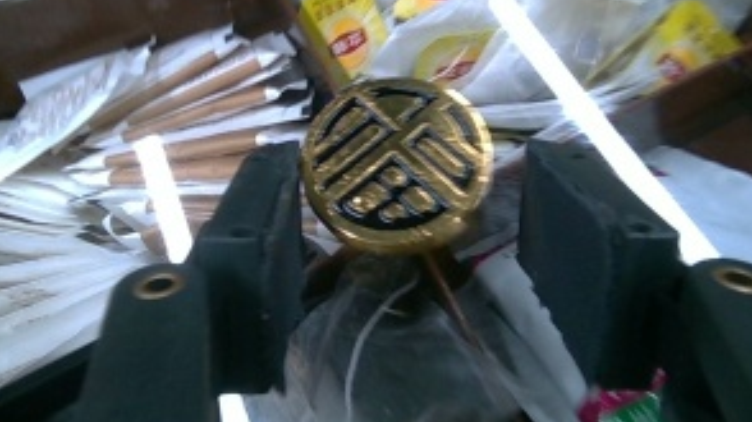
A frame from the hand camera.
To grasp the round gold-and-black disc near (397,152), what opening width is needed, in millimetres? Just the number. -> 30
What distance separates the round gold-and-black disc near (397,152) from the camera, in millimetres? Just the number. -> 89
